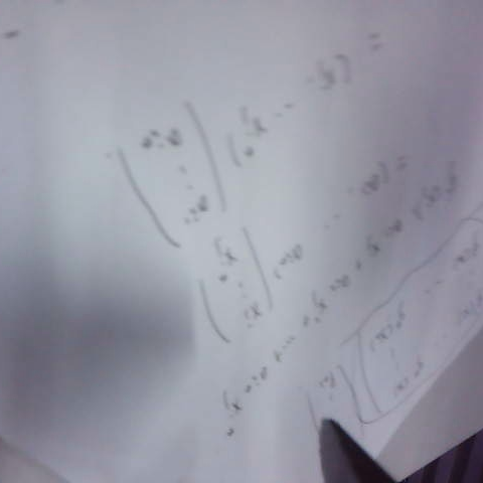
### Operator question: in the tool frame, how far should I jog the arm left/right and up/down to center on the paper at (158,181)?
Right by 2 mm, up by 39 mm

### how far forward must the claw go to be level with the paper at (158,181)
Approx. 38 mm

